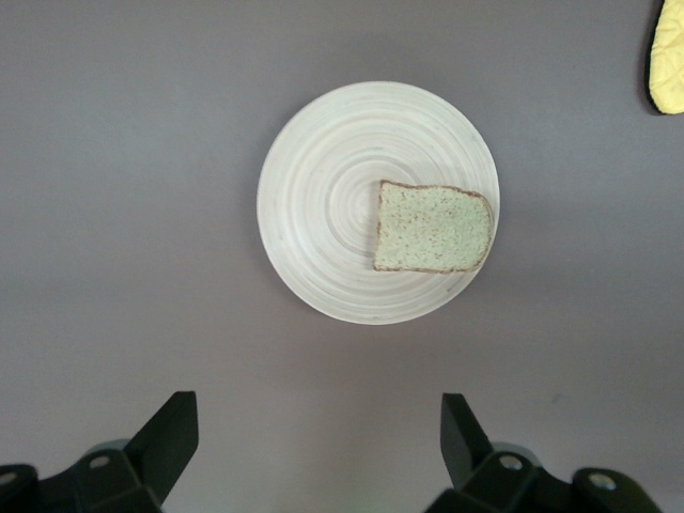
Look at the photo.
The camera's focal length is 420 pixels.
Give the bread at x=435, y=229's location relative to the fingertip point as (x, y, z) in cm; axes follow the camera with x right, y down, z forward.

[12.4, -10.2, 35.8]

